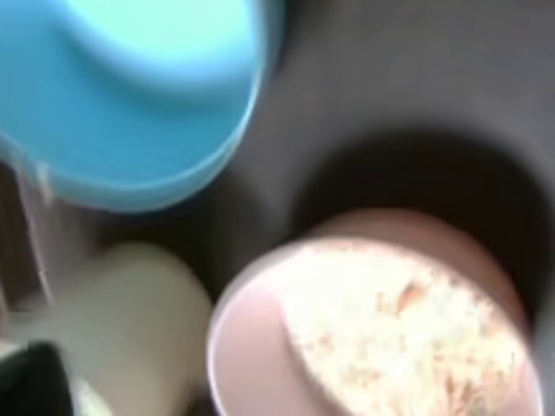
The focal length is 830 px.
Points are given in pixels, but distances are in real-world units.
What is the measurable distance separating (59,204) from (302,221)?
10.8 cm

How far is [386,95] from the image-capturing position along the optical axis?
11.32 inches

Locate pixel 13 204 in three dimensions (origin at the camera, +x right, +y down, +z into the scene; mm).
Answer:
(-109, -3, 375)

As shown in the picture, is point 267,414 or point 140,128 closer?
point 140,128

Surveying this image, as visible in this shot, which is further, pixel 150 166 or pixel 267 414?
pixel 267 414

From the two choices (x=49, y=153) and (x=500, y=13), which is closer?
(x=500, y=13)

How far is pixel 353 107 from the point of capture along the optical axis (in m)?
0.29

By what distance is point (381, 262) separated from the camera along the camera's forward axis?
1.011 ft

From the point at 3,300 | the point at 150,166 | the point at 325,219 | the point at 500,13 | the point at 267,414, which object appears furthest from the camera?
the point at 3,300

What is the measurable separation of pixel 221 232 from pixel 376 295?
0.07 meters

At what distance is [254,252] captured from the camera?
34.0cm

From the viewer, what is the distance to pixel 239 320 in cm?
32.3

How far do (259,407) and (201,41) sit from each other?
0.473 feet

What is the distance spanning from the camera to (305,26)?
0.945ft

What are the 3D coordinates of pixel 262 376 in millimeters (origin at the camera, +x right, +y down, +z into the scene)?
(-4, 66, 340)

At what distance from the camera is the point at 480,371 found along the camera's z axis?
1.015ft

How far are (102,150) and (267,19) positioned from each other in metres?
0.09

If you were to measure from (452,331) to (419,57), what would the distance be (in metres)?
0.11

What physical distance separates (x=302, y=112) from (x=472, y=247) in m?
0.08

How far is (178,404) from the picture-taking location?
13.05 inches

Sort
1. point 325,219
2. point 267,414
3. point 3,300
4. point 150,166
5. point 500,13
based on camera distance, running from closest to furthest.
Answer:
point 500,13 < point 150,166 < point 325,219 < point 267,414 < point 3,300

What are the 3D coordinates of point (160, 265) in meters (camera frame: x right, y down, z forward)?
(-0.046, 0.022, 0.357)

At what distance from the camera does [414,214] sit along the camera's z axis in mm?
303
